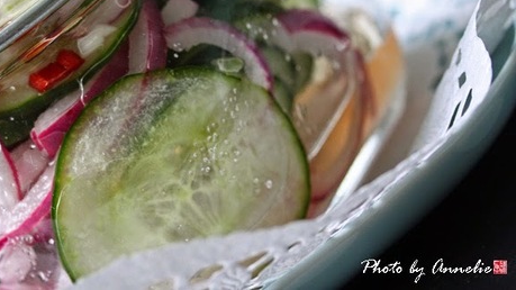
Input: what length is the cucumber slice @ (173, 166)
a. 9 centimeters
b. 4 centimeters
c. 2 centimeters
d. 1 centimeter
Output: b.
Input: Estimate the distance that separates the red onion slice @ (349, 103) and the cucumber slice @ (173, 166).
a. 5 centimeters
b. 3 centimeters
Output: a.
Input: Find the distance between the cucumber slice @ (173, 166) and the camera.
a. 83 centimeters
b. 27 centimeters
c. 48 centimeters
d. 15 centimeters
Output: b.
